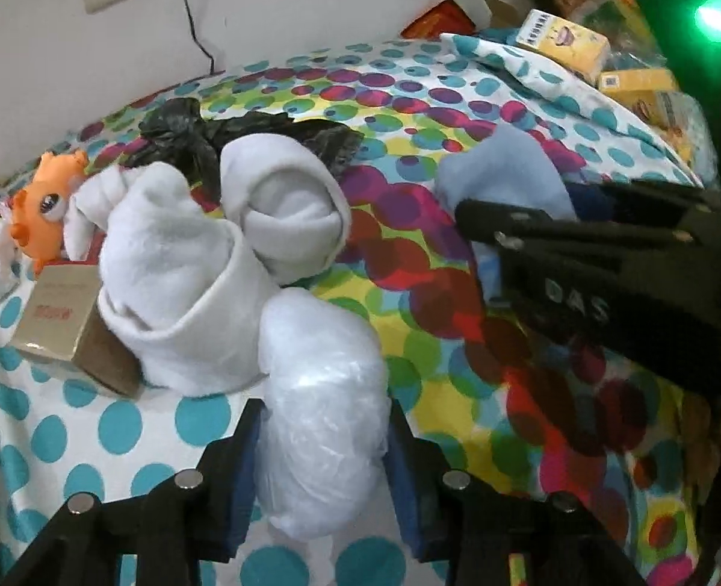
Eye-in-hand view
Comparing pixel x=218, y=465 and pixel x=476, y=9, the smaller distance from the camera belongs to pixel x=218, y=465.
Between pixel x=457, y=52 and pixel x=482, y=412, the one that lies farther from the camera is pixel x=457, y=52.
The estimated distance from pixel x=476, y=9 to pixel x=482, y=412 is 44.5 cm.
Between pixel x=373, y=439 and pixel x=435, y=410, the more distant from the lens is pixel x=435, y=410.
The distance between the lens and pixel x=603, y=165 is 21.9 cm.
